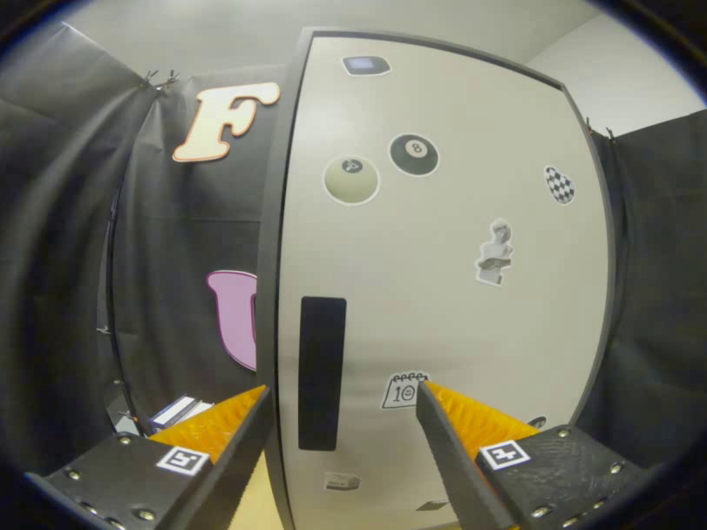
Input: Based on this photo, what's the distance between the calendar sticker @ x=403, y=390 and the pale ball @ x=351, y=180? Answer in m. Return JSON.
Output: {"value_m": 0.203}
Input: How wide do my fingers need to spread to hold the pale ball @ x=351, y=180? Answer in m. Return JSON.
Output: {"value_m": 0.044}
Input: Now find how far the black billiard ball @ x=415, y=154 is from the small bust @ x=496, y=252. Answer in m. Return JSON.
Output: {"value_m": 0.122}
